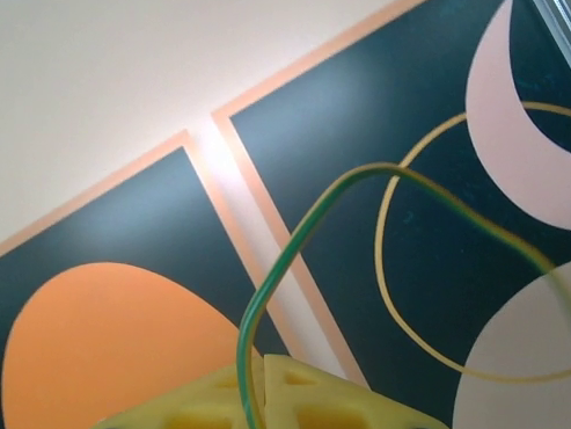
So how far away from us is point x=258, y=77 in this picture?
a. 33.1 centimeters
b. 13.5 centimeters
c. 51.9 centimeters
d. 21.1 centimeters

a

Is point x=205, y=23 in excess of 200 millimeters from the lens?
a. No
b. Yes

b

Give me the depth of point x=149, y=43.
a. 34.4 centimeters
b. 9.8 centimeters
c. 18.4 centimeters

a

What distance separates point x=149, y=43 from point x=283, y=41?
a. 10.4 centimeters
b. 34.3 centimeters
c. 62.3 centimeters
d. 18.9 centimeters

a

